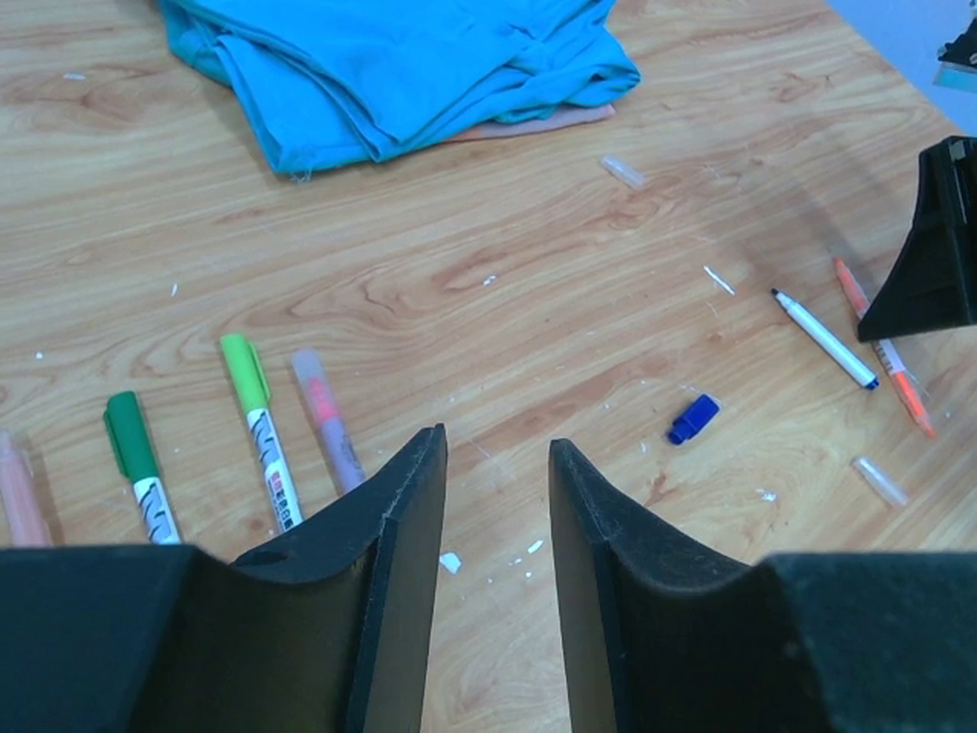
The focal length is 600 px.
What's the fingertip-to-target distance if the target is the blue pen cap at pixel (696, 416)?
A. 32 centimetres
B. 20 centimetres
B.

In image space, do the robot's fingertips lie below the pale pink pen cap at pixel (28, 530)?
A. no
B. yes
A.

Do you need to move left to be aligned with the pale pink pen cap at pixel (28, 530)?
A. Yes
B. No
A.

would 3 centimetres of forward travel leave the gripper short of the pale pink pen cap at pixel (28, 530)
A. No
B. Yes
A.

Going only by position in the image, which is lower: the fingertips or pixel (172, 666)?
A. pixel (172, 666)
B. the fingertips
A.

